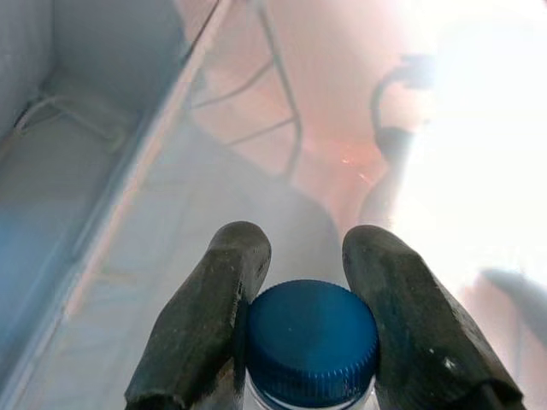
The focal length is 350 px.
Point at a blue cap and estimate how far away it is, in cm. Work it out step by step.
Position in the image: (312, 333)
Edge pixels: (247, 343), (378, 343)
Apparent size = 378 - 247 = 131 px
Actual size ≈ 2.6 cm
Depth = focal length * actual size / apparent size = 350 * 2.6 / 131 = 6.9 cm
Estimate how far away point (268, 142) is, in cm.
30.4
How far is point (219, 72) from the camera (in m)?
0.27
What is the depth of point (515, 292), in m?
0.17
